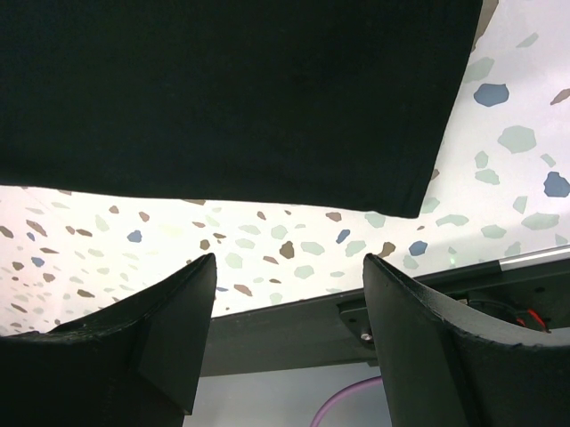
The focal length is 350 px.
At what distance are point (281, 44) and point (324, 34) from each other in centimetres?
2.1

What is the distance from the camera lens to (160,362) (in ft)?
0.28

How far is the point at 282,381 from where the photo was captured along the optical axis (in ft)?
1.44

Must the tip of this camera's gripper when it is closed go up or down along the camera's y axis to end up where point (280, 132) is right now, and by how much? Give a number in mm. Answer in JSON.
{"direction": "up", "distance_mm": 67}

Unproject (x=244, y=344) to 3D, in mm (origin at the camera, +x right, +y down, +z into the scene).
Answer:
(-53, 140, 390)

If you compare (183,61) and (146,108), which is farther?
(146,108)

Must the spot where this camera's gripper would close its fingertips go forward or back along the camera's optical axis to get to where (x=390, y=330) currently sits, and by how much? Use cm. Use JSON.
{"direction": "back", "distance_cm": 4.2}

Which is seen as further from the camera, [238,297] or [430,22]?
[238,297]

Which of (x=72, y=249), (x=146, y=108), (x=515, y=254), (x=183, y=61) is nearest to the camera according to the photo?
(x=183, y=61)

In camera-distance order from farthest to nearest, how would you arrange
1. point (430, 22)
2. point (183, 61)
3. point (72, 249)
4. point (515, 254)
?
point (72, 249)
point (515, 254)
point (183, 61)
point (430, 22)

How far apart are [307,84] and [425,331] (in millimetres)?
137

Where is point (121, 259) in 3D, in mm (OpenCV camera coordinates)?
(-155, 37, 317)

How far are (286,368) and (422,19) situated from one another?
37.8 cm

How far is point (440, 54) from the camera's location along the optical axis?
0.16 meters

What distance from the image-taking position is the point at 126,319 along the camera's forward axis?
3.04 inches

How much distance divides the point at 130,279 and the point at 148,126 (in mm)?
187

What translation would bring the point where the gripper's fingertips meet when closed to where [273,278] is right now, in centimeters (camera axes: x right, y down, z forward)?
(-1.4, 3.3, 15.1)

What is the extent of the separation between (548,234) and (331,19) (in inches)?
7.42

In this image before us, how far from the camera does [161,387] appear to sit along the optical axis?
8.7 cm

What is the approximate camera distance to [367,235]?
0.25m

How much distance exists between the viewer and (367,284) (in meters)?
0.14

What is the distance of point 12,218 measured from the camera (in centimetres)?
30.0

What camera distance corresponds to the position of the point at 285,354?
388 mm

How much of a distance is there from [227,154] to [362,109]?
8.5 cm

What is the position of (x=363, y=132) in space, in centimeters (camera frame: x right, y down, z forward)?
(3.9, -4.7, 19.0)

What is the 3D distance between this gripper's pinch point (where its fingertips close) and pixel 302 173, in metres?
0.08
